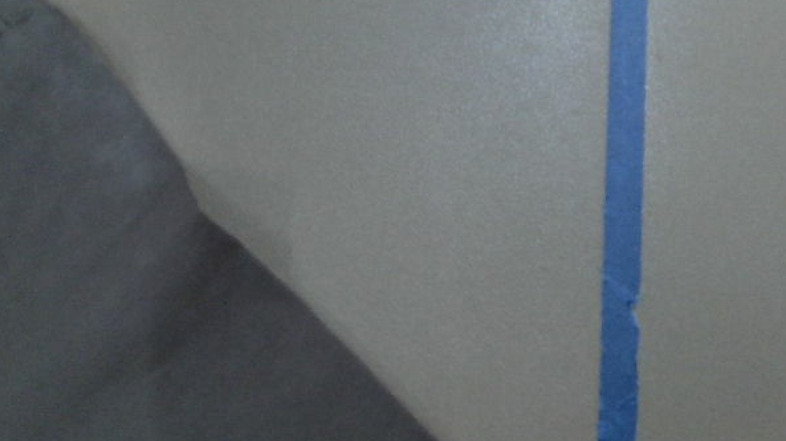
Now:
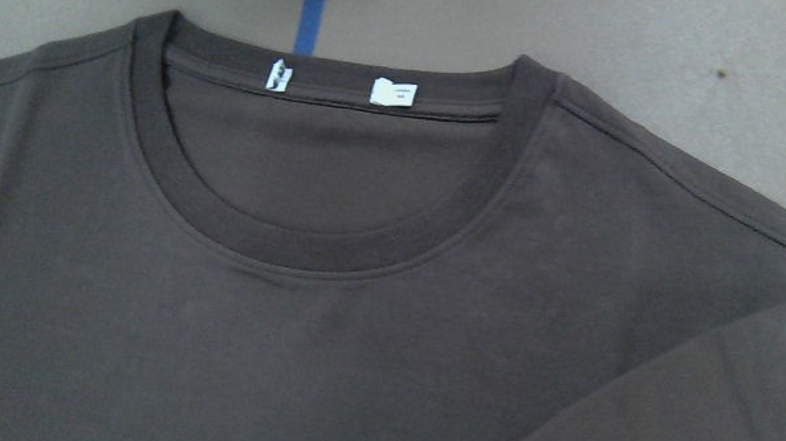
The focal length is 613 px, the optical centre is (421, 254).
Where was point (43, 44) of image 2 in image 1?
out of view
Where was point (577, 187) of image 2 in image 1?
out of view
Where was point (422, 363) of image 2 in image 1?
out of view
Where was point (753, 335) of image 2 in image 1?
out of view
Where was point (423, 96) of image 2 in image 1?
out of view
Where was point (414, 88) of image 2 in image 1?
out of view
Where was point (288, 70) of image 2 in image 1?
out of view
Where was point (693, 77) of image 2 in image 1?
out of view
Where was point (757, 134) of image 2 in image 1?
out of view
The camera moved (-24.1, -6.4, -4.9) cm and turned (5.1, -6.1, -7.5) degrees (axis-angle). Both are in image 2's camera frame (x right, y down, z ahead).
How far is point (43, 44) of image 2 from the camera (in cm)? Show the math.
In image 1: out of view, so can't triangulate
Estimated depth ~ 29.6 cm
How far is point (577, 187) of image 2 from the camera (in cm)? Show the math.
In image 1: out of view, so can't triangulate
Estimated depth ~ 25.5 cm
